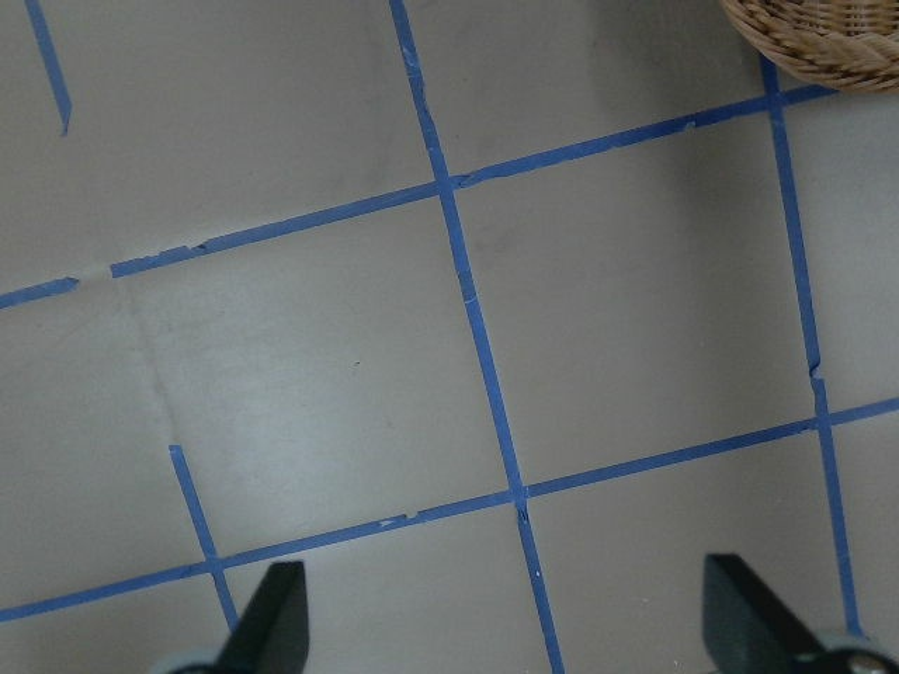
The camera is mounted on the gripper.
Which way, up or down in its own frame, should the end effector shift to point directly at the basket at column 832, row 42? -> up
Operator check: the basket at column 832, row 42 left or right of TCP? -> right
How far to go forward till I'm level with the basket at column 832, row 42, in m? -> ~0.283 meters
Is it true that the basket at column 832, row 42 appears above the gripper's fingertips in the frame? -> yes
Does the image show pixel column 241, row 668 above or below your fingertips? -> below
